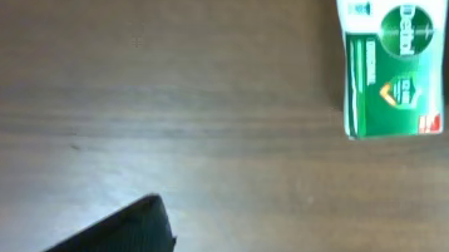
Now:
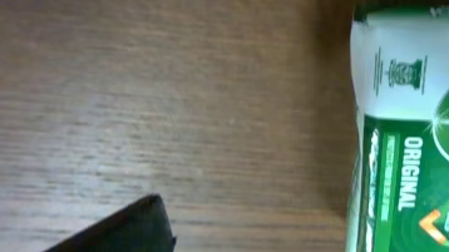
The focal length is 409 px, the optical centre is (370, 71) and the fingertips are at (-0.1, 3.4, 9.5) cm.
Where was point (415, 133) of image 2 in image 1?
[371, 39]
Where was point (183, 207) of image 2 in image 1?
[246, 108]
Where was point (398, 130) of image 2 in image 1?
[362, 38]
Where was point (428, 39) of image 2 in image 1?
out of view
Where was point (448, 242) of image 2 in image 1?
[397, 105]
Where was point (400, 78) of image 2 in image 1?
[360, 11]
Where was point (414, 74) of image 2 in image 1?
[367, 8]
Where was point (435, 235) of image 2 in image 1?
[389, 100]
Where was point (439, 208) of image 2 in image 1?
[389, 82]
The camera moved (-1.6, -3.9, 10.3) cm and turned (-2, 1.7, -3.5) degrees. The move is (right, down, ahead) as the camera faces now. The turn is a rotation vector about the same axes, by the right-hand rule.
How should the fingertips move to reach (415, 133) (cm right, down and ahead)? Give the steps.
Same point in image 1: (371, 39)
Lens distortion: small
Without the rotation = (371, 39) rotated by (2, -1.7, 3.5) degrees = (361, 24)
Parallax in y = 24 − 133 = -109 px
Pixels from centre = 24 − 71 = -47 px
Depth = (focal length × move down − pixels from centre × move ahead) / parallax = (409 × (-3.9) − (-47) × 10.3) / (-109) = (-1595.1 − (-484.1)) / (-109) = -1111 / (-109) = 10.2 cm
Right of the camera = (x − centre x) × depth / focal length = (415 − 370) × 10.2 / 409 = 1.1 cm
Down from the camera = (y − centre y) × depth / focal length = (133 − 71) × 10.2 / 409 = 1.5 cm
Offset = (right, down, depth) − fingertips = (1.1, 1.5, 10.2) − (-0.1, 3.4, 9.5) = (1.2, -1.9, 0.7) cm
Between the fingers? maybe
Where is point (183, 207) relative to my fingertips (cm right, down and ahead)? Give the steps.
Same point in image 1: (246, 108)
Lens distortion: small
Without the rotation = (246, 108) rotated by (2, -1.7, 3.5) degrees = (231, 86)
Parallax in y = 86 − 207 = -121 px
Pixels from centre = 86 − 71 = 15 px
Depth = (focal length × move down − pixels from centre × move ahead) / parallax = (409 × (-3.9) − 15 × 10.3) / (-121) = (-1595.1 − 154.5) / (-121) = -1749.6 / (-121) = 14.5 cm
Right of the camera = (x − centre x) × depth / focal length = (183 − 370) × 14.5 / 409 = -6.6 cm
Down from the camera = (y − centre y) × depth / focal length = (207 − 71) × 14.5 / 409 = 4.8 cm
Offset = (right, down, depth) − fingertips = (-6.6, 4.8, 14.5) − (-0.1, 3.4, 9.5) = (-6.5, 1.4, 5.0) cm
Between the fingers? no
